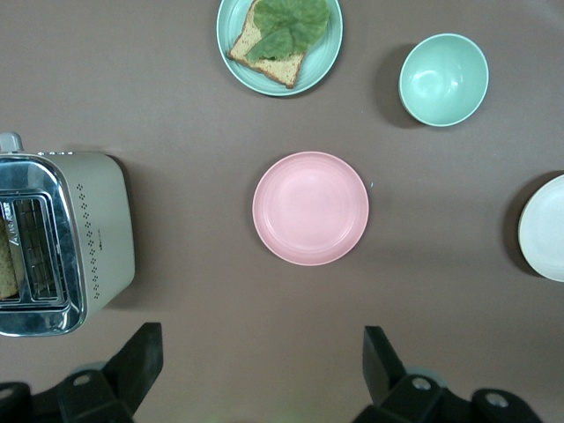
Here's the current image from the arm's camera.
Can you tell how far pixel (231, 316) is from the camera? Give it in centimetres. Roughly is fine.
65
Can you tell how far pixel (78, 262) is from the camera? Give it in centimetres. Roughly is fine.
46
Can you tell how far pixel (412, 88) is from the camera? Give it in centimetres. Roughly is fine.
55
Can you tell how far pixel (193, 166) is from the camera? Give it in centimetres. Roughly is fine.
60
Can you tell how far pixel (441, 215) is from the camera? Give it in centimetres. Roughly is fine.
60
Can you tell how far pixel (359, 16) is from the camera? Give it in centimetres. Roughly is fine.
55
